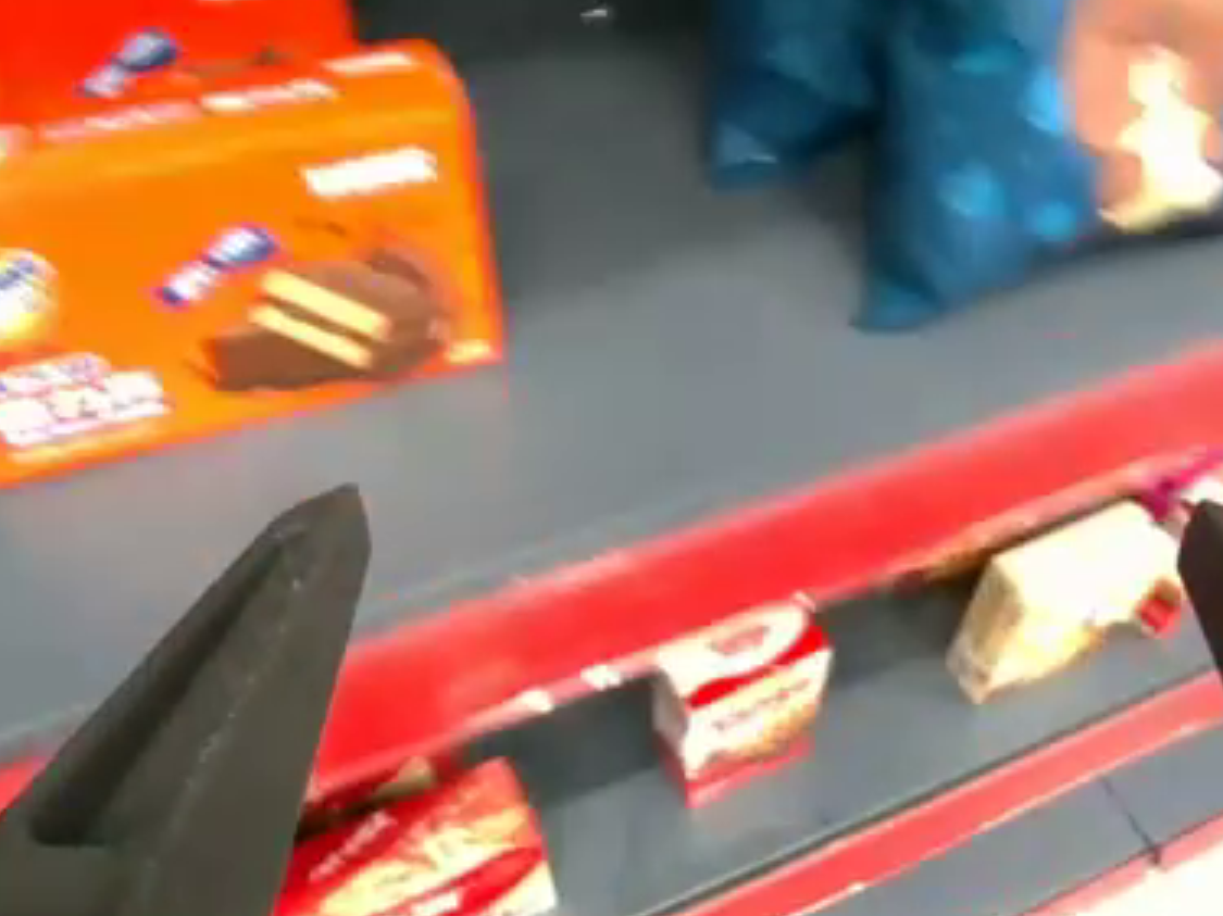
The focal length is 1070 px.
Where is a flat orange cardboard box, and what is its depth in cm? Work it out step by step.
Pixel: (141, 268)
Endpoints: (115, 111), (171, 442)
Apparent size = √((171 - 115)² + (442 - 111)²) = 336 px
Real size ≈ 10.8 cm
Depth = focal length · real size / apparent size = 1070 · 10.8 / 336 = 34.4 cm
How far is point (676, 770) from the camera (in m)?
0.705
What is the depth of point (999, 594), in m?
0.708
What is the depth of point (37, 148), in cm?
28.8
